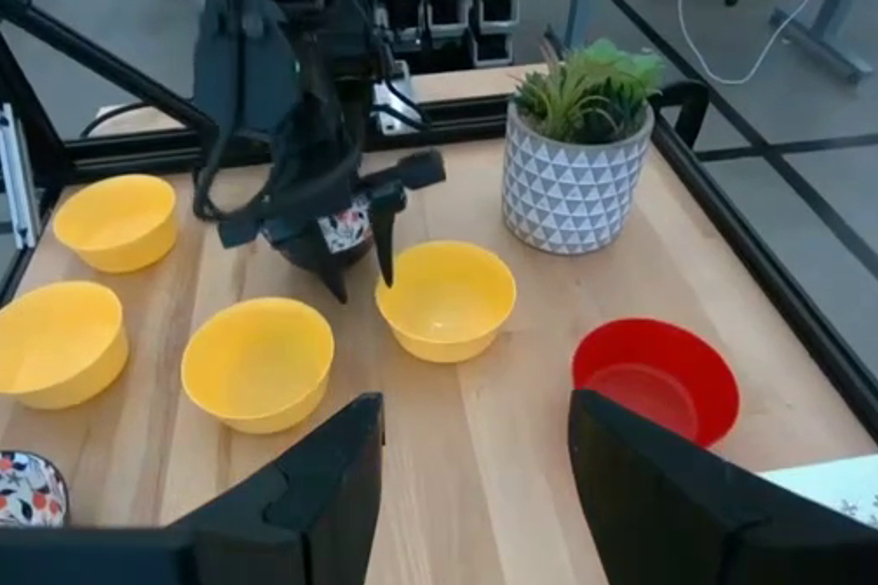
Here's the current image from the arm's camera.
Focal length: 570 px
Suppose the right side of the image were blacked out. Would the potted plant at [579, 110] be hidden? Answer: Yes.
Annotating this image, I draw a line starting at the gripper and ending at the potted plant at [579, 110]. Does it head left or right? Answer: Right.
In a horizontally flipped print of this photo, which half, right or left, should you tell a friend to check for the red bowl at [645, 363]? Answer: Left.
